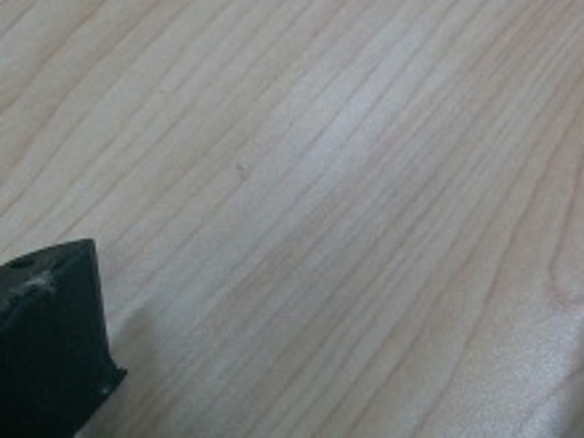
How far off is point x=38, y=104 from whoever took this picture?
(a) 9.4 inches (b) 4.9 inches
(b)

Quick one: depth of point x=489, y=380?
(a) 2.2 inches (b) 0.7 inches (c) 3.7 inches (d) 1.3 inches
(c)

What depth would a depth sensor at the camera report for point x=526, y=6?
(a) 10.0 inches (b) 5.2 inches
(b)

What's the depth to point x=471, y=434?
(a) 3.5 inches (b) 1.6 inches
(a)

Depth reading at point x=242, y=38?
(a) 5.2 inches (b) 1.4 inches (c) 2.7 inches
(a)

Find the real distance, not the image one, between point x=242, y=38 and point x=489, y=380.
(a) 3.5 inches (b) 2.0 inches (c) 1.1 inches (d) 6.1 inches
(a)

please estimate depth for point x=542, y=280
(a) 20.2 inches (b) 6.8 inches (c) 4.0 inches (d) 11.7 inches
(c)

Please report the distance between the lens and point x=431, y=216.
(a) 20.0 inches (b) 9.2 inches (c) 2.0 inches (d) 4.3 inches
(d)

